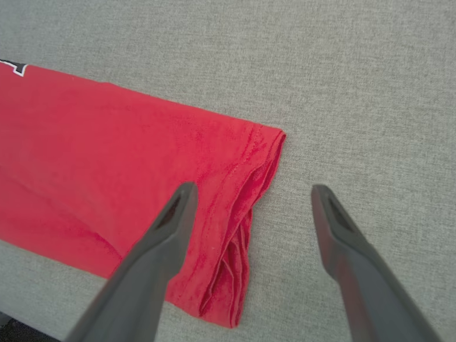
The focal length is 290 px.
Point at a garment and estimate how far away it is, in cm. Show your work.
Position in the image: (92, 143)
Edges: (42, 255), (90, 80)
Size in pixels = sqrt((90 - 42)**2 + (255 - 80)**2) = 181 px
Real size ~ 14.4 cm
Distance from the camera = focal length * real size / size in pixels = 290 * 14.4 / 181 = 23.1 cm
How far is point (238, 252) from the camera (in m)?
0.18
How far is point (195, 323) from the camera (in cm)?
18.9
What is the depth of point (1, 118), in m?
0.24
